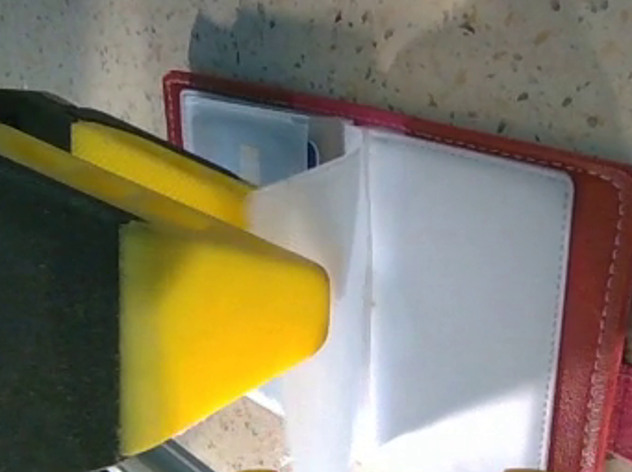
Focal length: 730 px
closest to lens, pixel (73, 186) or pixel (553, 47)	pixel (73, 186)
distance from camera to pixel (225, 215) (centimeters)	15.1
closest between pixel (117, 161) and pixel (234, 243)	pixel (234, 243)
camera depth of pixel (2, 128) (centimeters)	12.0
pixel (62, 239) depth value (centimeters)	10.2
